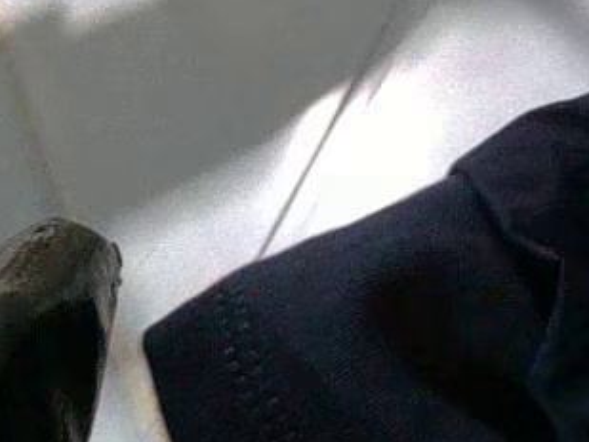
**Question:** Is pixel (58,301) farther from the camera than pixel (561,265), or is it the other way around?
**Answer:** pixel (561,265)

**Question:** In the actual world, pixel (58,301) is how far from pixel (511,305)?
**Answer:** 2.3 inches

**Question:** Taking 2 inches as the threshold, is pixel (511,305) beyond it from the camera? Write 1 for yes and 0 for no.
**Answer:** 1

**Question:** distance camera pixel (422,420)
**Answer:** 3.8 inches

**Question:** From this vantage point, how far off is pixel (528,239)?
**Answer:** 4.1 inches

